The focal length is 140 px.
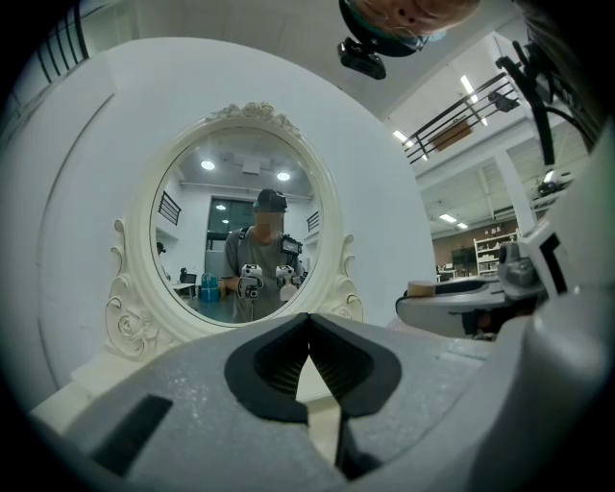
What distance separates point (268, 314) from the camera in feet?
1.018

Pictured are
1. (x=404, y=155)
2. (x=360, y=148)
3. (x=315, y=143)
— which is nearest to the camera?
(x=315, y=143)

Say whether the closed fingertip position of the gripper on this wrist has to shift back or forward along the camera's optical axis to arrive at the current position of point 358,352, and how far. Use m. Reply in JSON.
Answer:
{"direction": "back", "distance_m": 0.052}

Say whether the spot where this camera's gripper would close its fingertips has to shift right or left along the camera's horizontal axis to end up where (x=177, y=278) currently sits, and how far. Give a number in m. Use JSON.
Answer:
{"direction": "left", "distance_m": 0.299}

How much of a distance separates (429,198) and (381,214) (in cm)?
389.2

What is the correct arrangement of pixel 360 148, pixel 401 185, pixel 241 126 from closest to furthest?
pixel 241 126 < pixel 360 148 < pixel 401 185

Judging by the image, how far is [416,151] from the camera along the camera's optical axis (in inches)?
93.96

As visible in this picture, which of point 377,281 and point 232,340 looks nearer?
point 232,340

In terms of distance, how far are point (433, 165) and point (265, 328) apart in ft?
11.585

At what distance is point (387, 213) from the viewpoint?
0.559 metres

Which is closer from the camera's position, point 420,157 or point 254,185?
point 254,185

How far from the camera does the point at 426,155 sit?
228.8 centimetres

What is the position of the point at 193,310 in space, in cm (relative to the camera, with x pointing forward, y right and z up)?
(25.3, -25.0, -14.8)

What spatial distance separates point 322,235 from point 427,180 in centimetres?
339.2

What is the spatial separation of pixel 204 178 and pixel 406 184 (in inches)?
38.71

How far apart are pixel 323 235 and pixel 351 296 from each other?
186 millimetres

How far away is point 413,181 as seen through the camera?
0.820 meters

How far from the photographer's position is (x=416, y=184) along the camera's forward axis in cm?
83.4

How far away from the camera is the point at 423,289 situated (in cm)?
11.8

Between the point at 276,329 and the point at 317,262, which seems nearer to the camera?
the point at 276,329

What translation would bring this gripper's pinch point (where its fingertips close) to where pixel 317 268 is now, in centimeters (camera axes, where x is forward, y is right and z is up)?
(25.3, 1.7, -1.0)

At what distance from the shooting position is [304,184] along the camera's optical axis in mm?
430

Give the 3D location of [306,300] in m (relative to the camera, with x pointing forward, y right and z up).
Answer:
(0.321, -0.004, -0.131)

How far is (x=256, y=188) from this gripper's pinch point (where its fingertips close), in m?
0.367

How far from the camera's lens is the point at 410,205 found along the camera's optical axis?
69.9cm

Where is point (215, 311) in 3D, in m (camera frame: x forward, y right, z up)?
(0.273, -0.204, -0.152)

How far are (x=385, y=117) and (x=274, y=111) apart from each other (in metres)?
5.034
